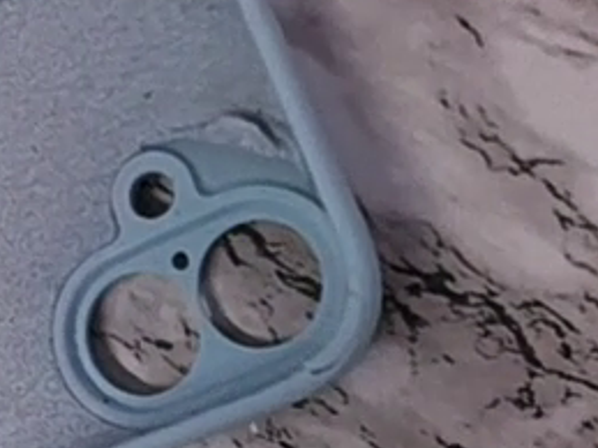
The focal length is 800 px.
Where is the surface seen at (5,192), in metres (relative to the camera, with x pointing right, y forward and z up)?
(-0.044, 0.114, 0.005)

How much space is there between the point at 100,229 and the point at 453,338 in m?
0.051

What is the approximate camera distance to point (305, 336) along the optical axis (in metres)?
0.102

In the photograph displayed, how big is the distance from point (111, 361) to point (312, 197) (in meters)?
0.037

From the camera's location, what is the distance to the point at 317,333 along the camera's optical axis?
10.1 centimetres

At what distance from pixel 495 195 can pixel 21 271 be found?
0.068 metres

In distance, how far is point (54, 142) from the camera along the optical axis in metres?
0.113

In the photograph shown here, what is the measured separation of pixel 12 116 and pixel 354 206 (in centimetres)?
5.5

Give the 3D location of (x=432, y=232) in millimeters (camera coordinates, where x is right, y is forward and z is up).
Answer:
(17, 100, -1)

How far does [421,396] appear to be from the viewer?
99 mm

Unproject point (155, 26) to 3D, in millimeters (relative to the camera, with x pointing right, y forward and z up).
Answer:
(-21, 111, 28)

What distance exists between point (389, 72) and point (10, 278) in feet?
0.204

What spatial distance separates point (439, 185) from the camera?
101 millimetres

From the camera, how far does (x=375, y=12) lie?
0.105 meters

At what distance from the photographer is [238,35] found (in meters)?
0.108

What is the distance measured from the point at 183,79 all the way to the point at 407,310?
0.144ft

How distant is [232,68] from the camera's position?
10.8 centimetres

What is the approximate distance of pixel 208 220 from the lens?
4.15 inches
